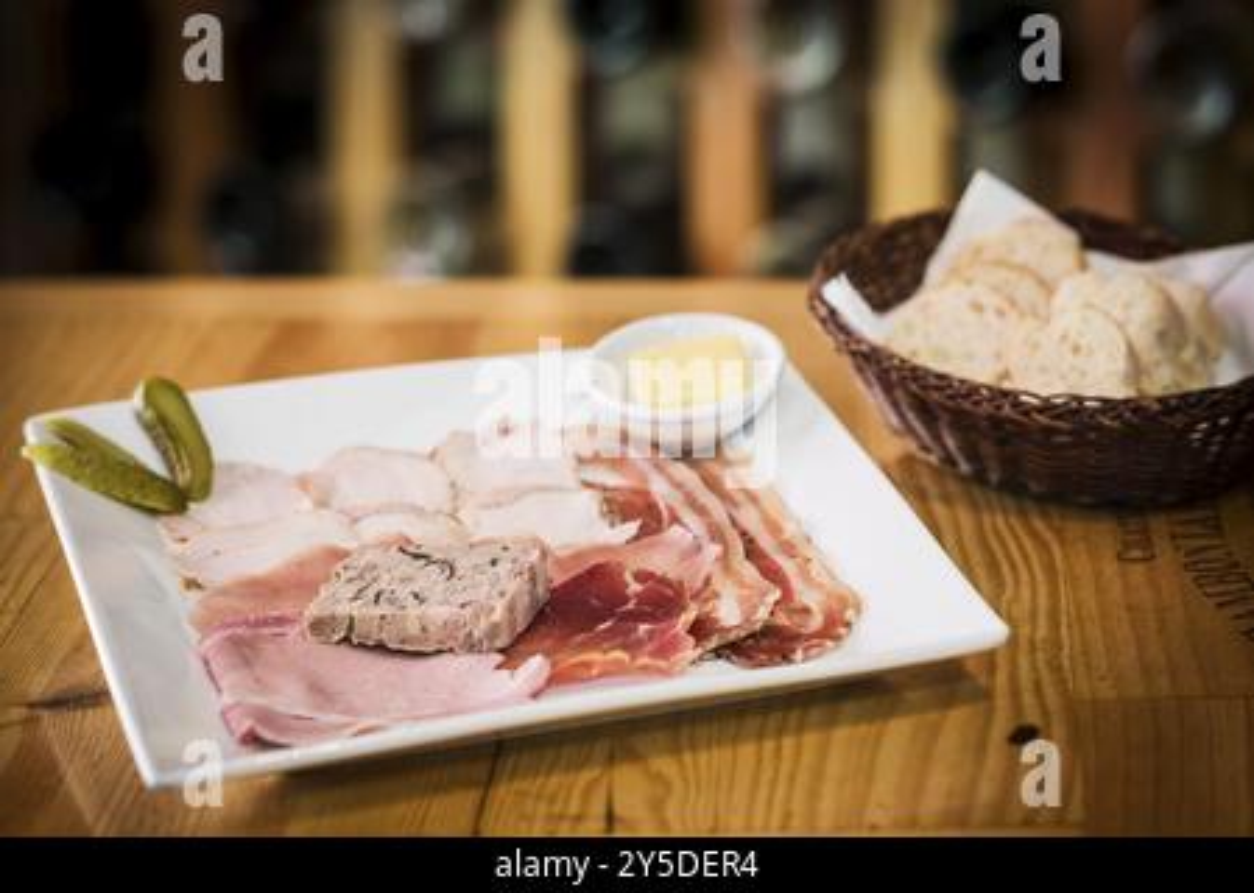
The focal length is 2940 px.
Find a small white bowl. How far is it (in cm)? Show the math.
Location: (696, 417)
Endpoints: (587, 389), (783, 366)
Size in pixels = sqrt((783 - 587)**2 + (389 - 366)**2) = 197 px
Real size ~ 7.0 cm
Depth = focal length * real size / size in pixels = 2940 * 7.0 / 197 = 104.5 cm
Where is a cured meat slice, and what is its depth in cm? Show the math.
Location: (347, 685)
Endpoints: (210, 676), (540, 687)
Size in pixels = sqrt((540 - 210)**2 + (687 - 676)**2) = 330 px
Real size ~ 10.0 cm
Depth = focal length * real size / size in pixels = 2940 * 10.0 / 330 = 89.1 cm
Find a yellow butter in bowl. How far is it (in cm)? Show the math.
Location: (688, 372)
Endpoints: (629, 380), (747, 364)
Size in pixels = sqrt((747 - 629)**2 + (380 - 364)**2) = 119 px
Real size ~ 4.3 cm
Depth = focal length * real size / size in pixels = 2940 * 4.3 / 119 = 106.2 cm
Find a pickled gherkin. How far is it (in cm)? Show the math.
Location: (110, 475)
Endpoints: (23, 447), (185, 503)
Size in pixels = sqrt((185 - 23)**2 + (503 - 447)**2) = 171 px
Real size ~ 5.9 cm
Depth = focal length * real size / size in pixels = 2940 * 5.9 / 171 = 101.4 cm
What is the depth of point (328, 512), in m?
1.00
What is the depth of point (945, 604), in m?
0.93
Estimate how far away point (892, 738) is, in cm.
90.2
